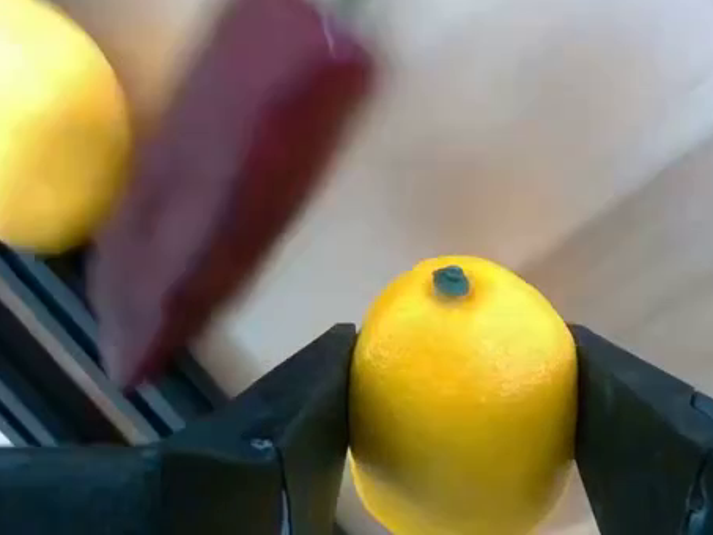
Operator: Which way should a virtual pan shift the view, right or left, so that the dark red chili at <225, 158> drifts toward the centre?
A: left
B: right
Robot: A
Operator: To retreat from the dark red chili at <225, 158>, should a gripper at the image's centre head left or right in the picture?
A: right
B: left
Robot: A
